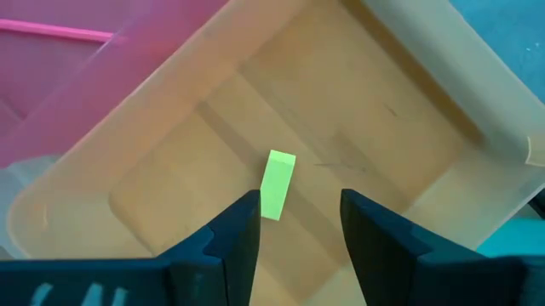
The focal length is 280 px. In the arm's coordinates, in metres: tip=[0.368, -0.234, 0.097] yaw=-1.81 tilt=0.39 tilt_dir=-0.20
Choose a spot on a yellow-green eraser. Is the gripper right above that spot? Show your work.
Yellow-green eraser: at (277, 184)
Spot straight below the gripper: (294, 182)
Offset right in the picture ≈ -0.013 m
Offset up in the picture ≈ -0.001 m
Picture right, in the arm's axes = (cos(yaw), sin(yaw)) = (cos(-1.81), sin(-1.81)) = (-0.237, -0.972)
Picture up, in the arm's axes = (-sin(yaw), cos(yaw)) = (0.972, -0.237)
Move = offset right × picture right + offset up × picture up = -0.013 × (-0.237, -0.972) + (-0.001) × (0.972, -0.237) = (0.002, 0.013) m
Goal = tip + move = (0.368, -0.234) + (0.002, 0.013) = (0.370, -0.221) m
Distance to move = √(0.002² + 0.013²) = 0.013 m
Lined up (within 0.02 m)? 0.013 < 0.02, so yes
